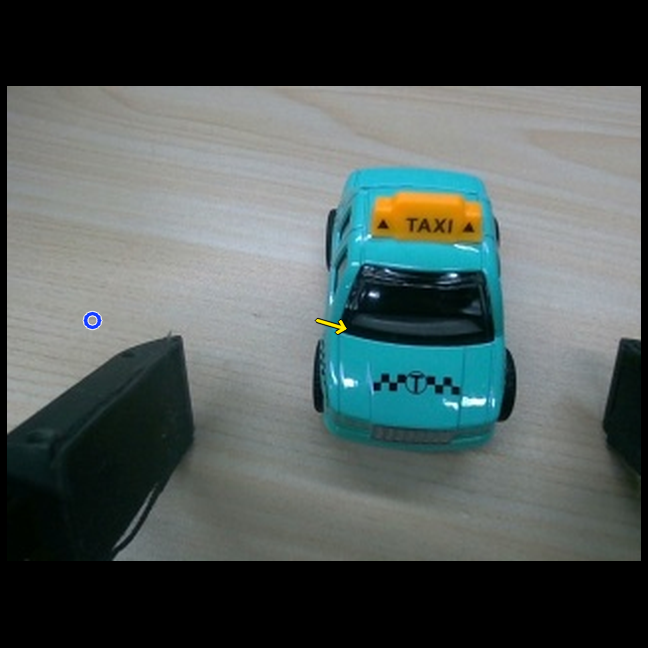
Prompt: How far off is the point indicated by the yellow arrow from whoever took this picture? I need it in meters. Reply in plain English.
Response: That's 0.072 metres.

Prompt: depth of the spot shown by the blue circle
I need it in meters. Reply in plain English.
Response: About 0.117 metres from the camera.

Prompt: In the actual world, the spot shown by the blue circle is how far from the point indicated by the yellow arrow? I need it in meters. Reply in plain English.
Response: Around 0.078 metres.

